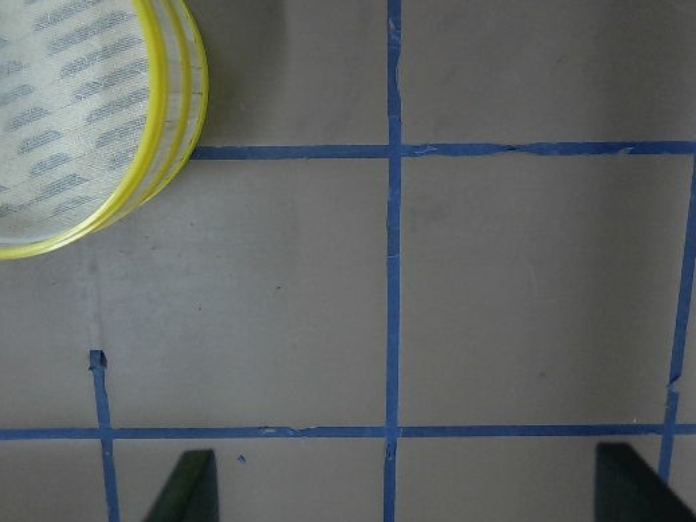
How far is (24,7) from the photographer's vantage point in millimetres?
390

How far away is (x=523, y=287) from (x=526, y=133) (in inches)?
4.82

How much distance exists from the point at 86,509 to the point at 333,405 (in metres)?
0.24

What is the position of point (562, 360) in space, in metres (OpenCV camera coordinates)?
(0.177, 0.082, 0.516)

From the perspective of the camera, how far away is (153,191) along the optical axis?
0.43m

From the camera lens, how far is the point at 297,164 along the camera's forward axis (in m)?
0.48

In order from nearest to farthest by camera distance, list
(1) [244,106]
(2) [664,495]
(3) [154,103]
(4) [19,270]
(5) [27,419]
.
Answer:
(2) [664,495] < (3) [154,103] < (1) [244,106] < (4) [19,270] < (5) [27,419]

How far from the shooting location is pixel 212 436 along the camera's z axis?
0.54m

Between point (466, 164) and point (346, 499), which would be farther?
point (346, 499)

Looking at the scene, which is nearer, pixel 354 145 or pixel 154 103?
pixel 154 103

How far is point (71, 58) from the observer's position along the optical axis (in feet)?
1.30

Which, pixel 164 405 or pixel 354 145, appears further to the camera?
pixel 164 405

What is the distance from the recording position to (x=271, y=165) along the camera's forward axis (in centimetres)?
47.8

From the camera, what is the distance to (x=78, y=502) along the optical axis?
551 millimetres

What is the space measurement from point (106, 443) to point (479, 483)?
1.055 feet

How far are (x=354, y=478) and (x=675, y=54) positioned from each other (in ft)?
1.39

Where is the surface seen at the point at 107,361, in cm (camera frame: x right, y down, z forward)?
(-19.8, 8.3, 51.9)

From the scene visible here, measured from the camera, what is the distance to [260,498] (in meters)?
0.55

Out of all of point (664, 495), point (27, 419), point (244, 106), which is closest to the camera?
point (664, 495)

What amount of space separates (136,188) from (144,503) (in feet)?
1.04

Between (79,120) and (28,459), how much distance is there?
311 mm

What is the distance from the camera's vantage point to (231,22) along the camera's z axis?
45.2 cm

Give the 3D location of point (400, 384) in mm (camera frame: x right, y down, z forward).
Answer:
(44, 103, 523)
